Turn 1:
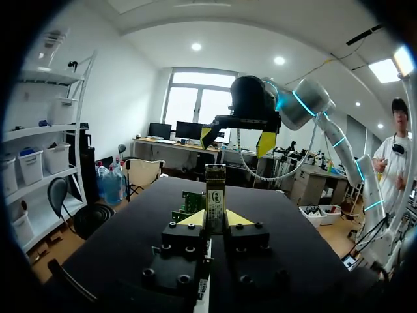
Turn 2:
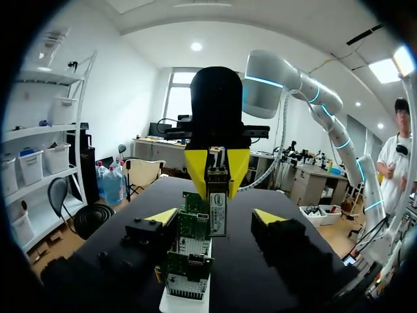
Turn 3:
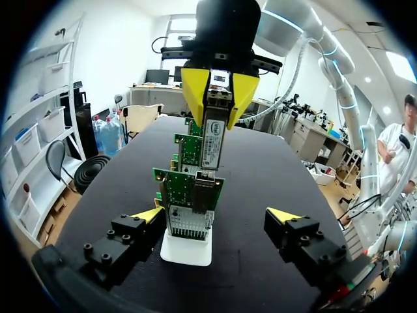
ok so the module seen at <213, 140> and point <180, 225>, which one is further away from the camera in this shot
Point <180, 225>.
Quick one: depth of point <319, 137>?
About 157.6 centimetres.
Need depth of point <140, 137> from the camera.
About 45.3 centimetres.
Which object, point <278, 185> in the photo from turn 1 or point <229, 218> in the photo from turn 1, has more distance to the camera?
Point <278, 185> in the photo from turn 1.
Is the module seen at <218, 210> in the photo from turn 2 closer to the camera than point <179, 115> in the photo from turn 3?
Yes.
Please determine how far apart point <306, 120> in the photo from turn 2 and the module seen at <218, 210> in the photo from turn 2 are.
About 344.2 centimetres.
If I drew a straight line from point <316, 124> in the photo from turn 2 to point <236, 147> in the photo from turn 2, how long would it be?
About 353.0 centimetres.
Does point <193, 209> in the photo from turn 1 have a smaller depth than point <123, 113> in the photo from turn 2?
Yes.
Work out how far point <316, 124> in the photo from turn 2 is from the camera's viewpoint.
About 257.5 centimetres.
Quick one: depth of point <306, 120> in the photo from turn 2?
About 262.3 centimetres.
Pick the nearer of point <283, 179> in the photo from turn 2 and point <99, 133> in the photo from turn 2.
Point <99, 133> in the photo from turn 2.
